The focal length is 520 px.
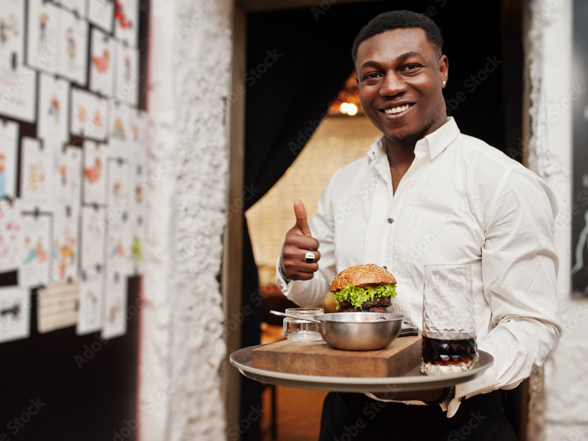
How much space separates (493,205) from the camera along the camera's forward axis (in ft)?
4.14

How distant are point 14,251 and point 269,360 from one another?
130cm

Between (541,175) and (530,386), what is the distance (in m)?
1.06

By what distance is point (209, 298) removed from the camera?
9.81 feet

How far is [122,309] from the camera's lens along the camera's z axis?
2.56 m

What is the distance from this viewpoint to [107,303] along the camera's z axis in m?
2.44

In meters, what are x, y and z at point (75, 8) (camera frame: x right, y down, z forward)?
(-0.94, -0.91, 2.20)

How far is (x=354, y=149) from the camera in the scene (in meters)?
7.10

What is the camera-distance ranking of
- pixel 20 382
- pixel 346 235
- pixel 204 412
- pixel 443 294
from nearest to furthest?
pixel 443 294 < pixel 346 235 < pixel 20 382 < pixel 204 412

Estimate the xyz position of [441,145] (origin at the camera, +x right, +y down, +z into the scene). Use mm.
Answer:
(410, -208, 1441)

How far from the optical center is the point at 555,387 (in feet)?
8.28

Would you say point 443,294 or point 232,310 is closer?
point 443,294

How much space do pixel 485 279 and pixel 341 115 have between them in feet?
19.5

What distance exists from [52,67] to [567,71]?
2354 mm

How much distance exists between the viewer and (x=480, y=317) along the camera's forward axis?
4.34 feet

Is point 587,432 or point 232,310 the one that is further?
point 232,310

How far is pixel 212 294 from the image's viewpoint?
3.01m

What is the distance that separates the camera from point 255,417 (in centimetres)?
328

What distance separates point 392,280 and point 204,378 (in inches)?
78.0

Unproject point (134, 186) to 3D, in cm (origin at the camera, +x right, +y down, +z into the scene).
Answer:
(-82, -17, 262)

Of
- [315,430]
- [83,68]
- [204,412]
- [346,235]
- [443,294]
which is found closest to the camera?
[443,294]

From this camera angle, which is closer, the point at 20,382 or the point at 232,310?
the point at 20,382

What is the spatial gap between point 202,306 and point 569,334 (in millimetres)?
1891
